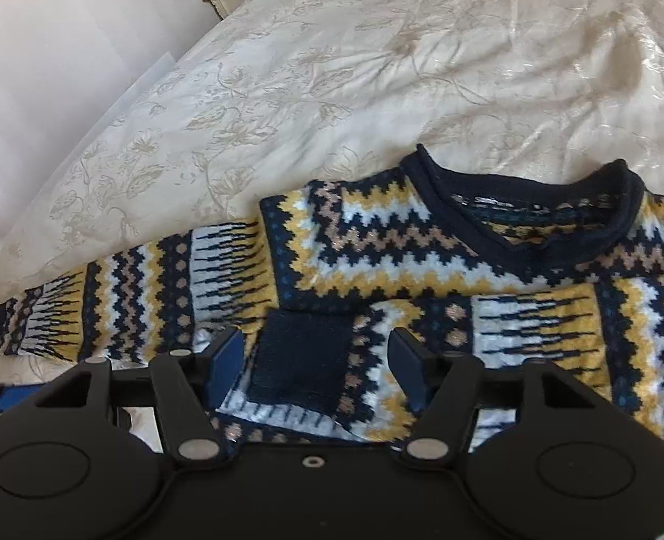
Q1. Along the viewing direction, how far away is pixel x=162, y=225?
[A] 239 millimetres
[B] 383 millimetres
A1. [B] 383 millimetres

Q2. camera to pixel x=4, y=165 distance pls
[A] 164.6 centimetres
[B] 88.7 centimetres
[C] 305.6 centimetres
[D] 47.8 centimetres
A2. [B] 88.7 centimetres

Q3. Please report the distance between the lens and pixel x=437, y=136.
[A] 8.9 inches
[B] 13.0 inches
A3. [B] 13.0 inches

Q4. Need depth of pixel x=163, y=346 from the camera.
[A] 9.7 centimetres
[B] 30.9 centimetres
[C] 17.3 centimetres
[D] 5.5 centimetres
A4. [B] 30.9 centimetres

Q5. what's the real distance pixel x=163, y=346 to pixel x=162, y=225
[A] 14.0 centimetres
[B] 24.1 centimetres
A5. [A] 14.0 centimetres

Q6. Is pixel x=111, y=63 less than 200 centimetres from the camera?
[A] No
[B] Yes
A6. [B] Yes

